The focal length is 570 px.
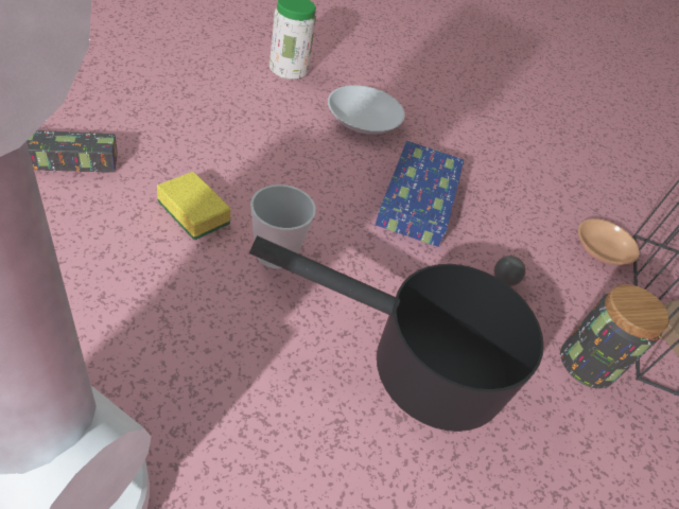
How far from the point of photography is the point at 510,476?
617 mm

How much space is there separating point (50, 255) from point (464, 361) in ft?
1.74

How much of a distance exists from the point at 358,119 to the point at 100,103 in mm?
429

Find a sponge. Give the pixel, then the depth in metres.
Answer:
(193, 205), 0.762 metres

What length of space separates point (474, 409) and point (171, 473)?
1.027ft

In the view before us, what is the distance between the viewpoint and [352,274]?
0.77 meters

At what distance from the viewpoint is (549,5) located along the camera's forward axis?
1.55m

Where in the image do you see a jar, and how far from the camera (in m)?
(292, 38), 1.005 m

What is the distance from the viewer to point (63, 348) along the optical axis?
32.5 cm

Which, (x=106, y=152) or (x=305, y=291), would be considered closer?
(x=305, y=291)

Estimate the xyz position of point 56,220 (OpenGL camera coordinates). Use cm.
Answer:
(-36.7, 4.5, -74.3)

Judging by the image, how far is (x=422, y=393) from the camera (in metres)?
0.60

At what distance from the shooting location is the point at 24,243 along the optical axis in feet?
0.84

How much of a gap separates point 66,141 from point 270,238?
0.34 metres

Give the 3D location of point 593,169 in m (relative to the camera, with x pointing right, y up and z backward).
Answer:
(0.467, 0.157, -1.052)

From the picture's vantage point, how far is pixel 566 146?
108.6cm

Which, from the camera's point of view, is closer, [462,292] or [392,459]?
[392,459]

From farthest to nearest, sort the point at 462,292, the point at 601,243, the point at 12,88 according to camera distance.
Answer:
the point at 601,243 > the point at 462,292 > the point at 12,88

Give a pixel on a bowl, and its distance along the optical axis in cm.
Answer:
(365, 109), 104.1 cm

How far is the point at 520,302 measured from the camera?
2.191 feet
